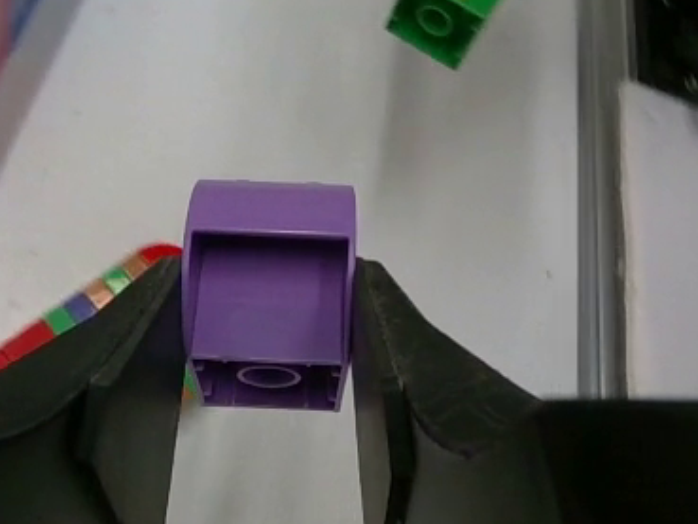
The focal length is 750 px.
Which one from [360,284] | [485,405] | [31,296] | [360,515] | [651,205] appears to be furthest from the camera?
[651,205]

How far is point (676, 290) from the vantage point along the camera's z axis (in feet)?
1.543

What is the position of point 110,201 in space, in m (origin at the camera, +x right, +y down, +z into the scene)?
(-0.116, -0.029, 0.352)

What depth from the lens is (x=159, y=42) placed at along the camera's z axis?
1.279 feet

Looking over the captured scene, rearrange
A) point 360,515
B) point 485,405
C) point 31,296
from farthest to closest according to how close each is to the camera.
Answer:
point 360,515
point 31,296
point 485,405

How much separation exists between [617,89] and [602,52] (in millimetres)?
31

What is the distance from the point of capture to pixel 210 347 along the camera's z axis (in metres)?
0.141

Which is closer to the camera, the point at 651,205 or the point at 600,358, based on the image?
the point at 600,358

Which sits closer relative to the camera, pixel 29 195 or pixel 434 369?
pixel 434 369

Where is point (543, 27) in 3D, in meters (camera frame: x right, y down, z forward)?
(0.135, -0.162, 0.510)

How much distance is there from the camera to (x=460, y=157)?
44.4 cm

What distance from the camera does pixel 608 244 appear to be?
1.538 feet

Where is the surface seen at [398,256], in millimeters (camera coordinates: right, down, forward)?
(26, -4, 406)

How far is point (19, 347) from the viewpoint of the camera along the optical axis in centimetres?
29.0

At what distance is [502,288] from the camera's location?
42.6 cm

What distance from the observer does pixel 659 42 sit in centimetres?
54.0

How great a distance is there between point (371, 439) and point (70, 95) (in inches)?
12.27

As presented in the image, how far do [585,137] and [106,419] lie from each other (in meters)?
0.456

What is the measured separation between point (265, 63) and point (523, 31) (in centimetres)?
19.3

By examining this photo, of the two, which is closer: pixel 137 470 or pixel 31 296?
pixel 137 470

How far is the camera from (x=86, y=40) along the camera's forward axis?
373 millimetres

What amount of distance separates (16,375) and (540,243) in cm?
39.2

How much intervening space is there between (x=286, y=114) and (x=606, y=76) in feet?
0.801
